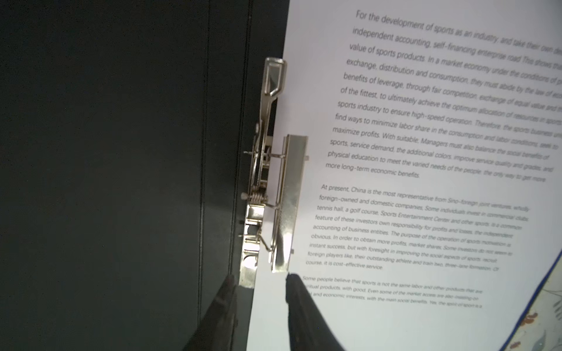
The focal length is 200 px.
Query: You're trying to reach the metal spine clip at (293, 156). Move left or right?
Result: My answer: right.
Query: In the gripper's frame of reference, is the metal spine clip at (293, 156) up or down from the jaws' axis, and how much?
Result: It's 5.4 cm up.
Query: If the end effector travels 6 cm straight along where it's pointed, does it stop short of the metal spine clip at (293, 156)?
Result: Nope.
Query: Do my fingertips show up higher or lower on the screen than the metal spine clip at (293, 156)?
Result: In the image, the fingertips appear lower than the metal spine clip at (293, 156).
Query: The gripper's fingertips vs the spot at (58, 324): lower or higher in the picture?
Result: The gripper's fingertips are higher in the picture.
